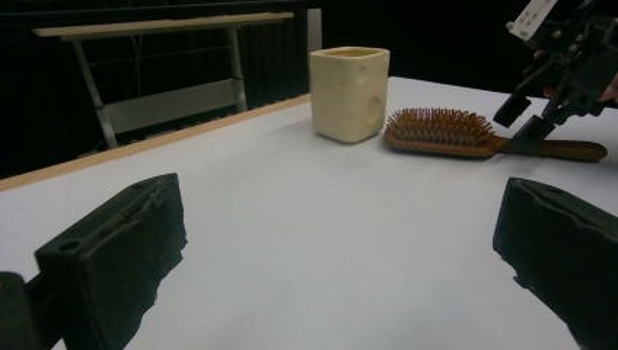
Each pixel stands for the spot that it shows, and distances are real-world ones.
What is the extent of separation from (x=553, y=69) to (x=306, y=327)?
371mm

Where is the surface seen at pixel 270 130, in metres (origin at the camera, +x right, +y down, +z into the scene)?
(-0.058, -0.067, 0.477)

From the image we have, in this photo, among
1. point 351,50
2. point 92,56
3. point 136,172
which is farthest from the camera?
point 92,56

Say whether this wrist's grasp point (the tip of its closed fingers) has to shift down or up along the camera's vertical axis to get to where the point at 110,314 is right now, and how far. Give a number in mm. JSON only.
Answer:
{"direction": "down", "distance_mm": 20}

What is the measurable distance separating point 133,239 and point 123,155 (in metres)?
0.407

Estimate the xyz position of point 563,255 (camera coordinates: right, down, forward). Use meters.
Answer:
(0.057, 0.018, 0.070)

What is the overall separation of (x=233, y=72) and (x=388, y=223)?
1.758m

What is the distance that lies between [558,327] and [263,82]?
2392mm

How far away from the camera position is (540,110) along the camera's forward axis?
1.667 ft

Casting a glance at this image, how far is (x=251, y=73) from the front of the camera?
2252 mm

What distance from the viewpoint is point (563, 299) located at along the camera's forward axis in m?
0.071

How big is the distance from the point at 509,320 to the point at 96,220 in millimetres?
215

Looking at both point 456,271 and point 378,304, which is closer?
point 378,304

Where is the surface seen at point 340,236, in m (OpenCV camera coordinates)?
(0.025, 0.050, 0.256)

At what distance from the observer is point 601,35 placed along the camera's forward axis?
0.286m

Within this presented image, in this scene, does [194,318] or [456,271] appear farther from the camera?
[456,271]

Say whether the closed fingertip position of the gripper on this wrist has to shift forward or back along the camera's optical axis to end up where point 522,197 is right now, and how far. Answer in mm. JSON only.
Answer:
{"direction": "back", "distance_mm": 33}

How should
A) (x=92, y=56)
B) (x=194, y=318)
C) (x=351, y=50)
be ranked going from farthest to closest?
(x=92, y=56) → (x=351, y=50) → (x=194, y=318)

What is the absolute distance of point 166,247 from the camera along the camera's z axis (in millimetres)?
83

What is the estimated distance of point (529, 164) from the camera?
1.163ft

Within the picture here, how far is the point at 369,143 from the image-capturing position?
0.419m

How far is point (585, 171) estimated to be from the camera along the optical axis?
1.099 feet

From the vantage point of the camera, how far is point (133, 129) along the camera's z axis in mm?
1666

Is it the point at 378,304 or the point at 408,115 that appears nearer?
the point at 378,304

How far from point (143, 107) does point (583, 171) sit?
5.832 ft

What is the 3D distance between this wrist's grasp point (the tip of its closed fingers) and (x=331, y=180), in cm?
22.5

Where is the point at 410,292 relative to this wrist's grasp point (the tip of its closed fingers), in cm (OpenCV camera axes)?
(5.6, 6.9, 9.2)
